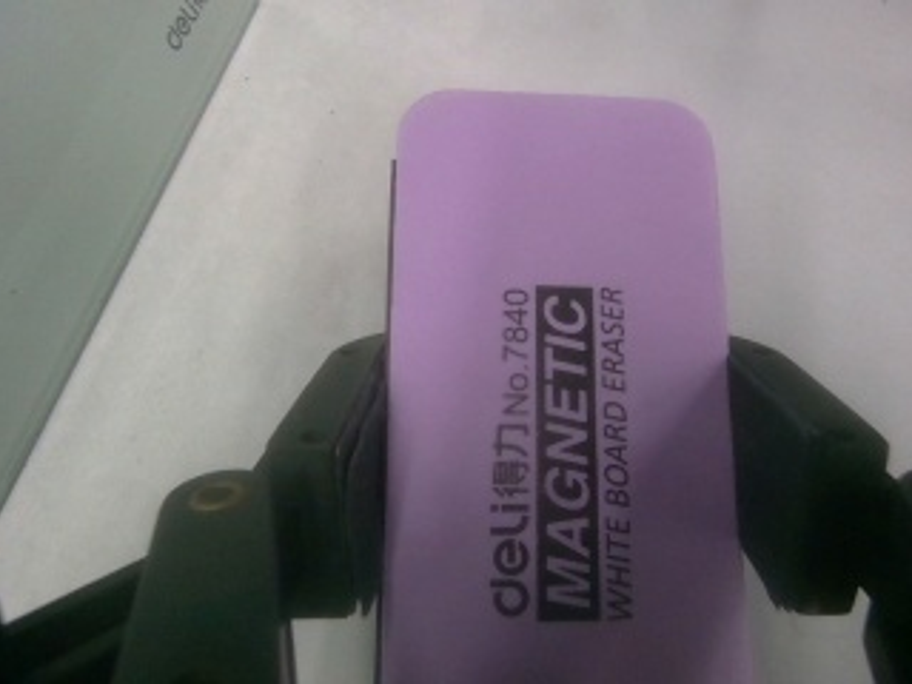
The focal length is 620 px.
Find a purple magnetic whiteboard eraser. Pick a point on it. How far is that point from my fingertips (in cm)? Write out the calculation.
Where the fingertips would meet: pixel (546, 377), depth ≈ 11.2 cm
Purple magnetic whiteboard eraser: pixel (557, 386), depth ≈ 7.7 cm
Ahead = object depth - fingertip depth = 7.7 - 11.2 = -3.5 cm
Right of the fingertips ≈ -0.2 cm
Down from the fingertips ≈ -0.1 cm
Straight-line distance = sqrt(ahead^2 + right^2 + down^2) = sqrt((-3.5)^2 + (-0.2)^2 + (-0.1)^2) = 3.5 cm
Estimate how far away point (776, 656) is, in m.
0.119
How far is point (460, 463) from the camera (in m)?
0.074
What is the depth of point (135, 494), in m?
0.120
